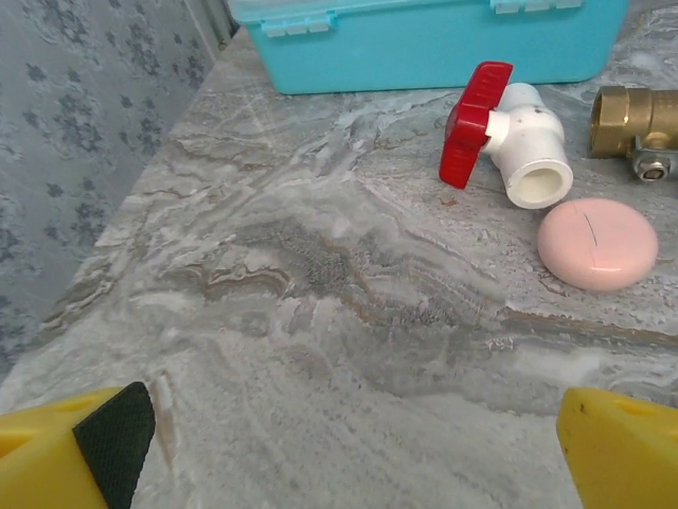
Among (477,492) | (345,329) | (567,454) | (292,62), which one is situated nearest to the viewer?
(567,454)

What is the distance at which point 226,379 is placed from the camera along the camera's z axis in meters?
0.21

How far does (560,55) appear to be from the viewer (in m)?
0.27

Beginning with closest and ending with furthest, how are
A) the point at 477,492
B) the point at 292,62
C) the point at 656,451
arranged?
the point at 656,451
the point at 477,492
the point at 292,62

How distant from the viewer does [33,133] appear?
0.982 feet

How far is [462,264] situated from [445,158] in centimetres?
6.3

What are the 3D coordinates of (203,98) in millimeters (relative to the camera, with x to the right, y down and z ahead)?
(-131, -146, 385)

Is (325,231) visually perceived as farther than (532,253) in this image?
Yes

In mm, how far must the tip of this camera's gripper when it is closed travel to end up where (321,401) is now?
106

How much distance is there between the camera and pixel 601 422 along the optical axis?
7.7 cm

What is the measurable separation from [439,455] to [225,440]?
0.10m

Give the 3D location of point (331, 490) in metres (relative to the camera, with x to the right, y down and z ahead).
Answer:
(-0.005, 0.097, 0.170)

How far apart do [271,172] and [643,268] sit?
0.23 m

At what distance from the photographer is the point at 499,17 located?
0.830 feet

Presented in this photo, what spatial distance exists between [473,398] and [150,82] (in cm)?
40.9

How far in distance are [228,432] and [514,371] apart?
133 millimetres

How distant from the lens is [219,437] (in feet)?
0.63

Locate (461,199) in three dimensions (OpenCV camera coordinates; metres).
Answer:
(0.069, -0.032, 0.245)

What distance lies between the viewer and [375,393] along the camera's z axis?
189 millimetres

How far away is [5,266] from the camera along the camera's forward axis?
0.29 metres

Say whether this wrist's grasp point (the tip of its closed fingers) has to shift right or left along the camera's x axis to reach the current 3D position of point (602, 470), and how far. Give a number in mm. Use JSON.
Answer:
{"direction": "right", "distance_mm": 47}

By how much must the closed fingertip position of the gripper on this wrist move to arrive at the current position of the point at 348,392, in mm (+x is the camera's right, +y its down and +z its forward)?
(0, 29, 99)

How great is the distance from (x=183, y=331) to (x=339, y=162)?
0.488ft

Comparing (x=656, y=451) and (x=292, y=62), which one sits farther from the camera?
(x=292, y=62)

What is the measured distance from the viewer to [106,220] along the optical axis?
380mm

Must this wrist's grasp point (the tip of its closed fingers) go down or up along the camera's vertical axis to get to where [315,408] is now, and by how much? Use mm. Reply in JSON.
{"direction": "down", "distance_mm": 36}

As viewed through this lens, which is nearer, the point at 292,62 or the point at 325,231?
the point at 325,231
